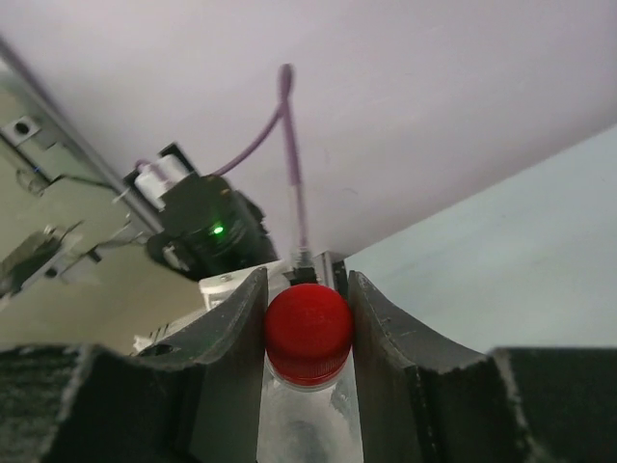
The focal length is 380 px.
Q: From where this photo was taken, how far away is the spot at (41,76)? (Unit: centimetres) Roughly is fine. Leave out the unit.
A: 70
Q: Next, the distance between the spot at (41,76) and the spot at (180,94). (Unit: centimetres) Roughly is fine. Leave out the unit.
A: 25
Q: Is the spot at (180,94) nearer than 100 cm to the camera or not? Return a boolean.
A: true
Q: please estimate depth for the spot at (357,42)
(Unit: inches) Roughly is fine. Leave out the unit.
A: 27
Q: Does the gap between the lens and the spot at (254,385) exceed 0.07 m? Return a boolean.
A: true
